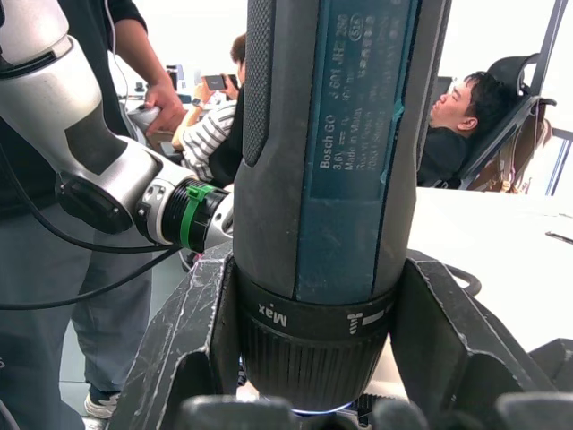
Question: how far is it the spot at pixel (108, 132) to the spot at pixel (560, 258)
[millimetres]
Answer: 488 mm

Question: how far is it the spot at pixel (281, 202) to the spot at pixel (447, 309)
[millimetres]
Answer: 35 mm

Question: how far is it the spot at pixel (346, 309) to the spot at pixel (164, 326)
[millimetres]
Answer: 34 mm

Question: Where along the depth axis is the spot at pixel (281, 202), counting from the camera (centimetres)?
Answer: 6.2 cm, roughly.

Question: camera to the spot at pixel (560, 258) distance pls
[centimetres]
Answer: Somewhere near 40.9 cm.

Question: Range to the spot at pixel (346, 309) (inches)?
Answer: About 2.7 in from the camera.

